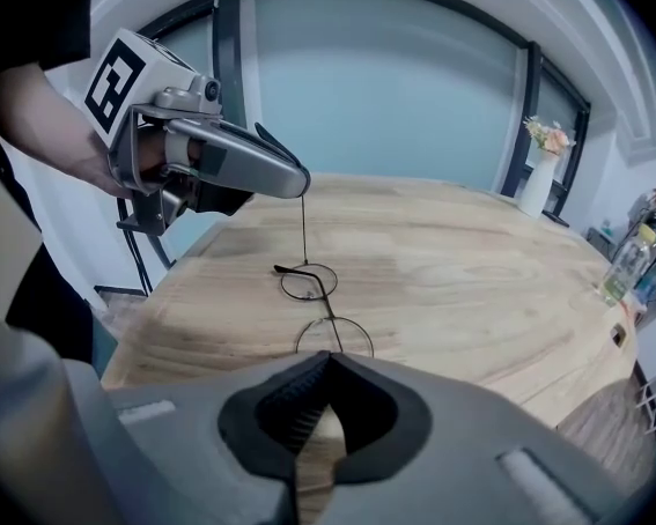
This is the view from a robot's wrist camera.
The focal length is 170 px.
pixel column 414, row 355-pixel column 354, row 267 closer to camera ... pixel column 414, row 355
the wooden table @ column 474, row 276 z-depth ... 7 inches
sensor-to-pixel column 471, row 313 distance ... 6 inches
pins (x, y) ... not in this picture
